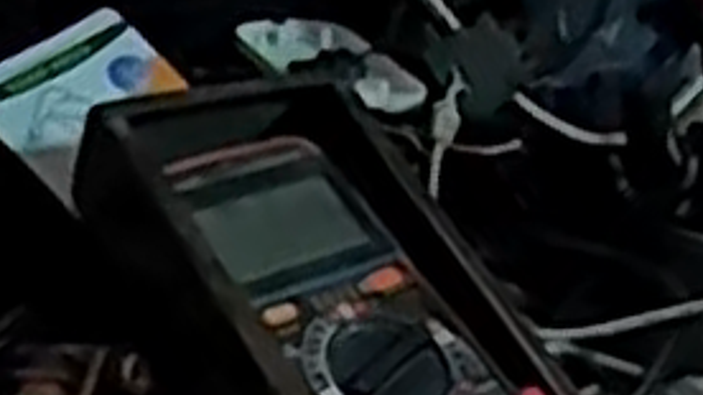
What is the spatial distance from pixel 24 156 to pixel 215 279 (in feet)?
0.37

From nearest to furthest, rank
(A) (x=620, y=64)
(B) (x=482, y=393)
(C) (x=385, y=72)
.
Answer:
(B) (x=482, y=393), (C) (x=385, y=72), (A) (x=620, y=64)

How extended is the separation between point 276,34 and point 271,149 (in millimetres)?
226

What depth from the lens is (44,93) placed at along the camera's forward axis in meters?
0.68

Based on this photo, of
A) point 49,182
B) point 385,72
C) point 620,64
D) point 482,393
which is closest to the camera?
point 482,393

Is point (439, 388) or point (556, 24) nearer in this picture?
point (439, 388)

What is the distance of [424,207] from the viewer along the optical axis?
63.1 cm

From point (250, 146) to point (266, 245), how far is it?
54 millimetres

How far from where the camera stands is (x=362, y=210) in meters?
0.63

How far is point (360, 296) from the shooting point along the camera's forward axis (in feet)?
1.95

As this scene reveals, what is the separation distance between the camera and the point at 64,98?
676mm

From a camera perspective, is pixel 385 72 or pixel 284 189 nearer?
pixel 284 189

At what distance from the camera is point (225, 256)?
0.59m

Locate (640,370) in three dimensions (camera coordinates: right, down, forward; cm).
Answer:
(12.1, 7.3, 69.5)

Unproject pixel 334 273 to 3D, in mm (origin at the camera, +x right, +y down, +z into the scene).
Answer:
(-6, 27, 597)

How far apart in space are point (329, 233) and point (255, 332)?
0.240ft

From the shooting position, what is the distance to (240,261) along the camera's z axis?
0.59 meters

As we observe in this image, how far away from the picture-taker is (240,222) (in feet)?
1.99

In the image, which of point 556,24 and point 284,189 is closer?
point 284,189

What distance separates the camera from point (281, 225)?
0.62 metres

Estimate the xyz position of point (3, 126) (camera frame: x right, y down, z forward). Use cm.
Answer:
(-13.3, -2.7, 65.5)

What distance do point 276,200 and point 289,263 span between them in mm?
35

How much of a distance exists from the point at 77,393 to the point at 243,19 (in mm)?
305
